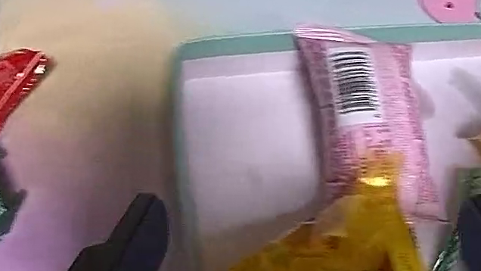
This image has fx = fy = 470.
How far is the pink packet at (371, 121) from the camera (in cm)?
22.1
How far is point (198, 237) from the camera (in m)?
0.197
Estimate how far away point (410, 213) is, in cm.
19.4
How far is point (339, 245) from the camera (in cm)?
16.2
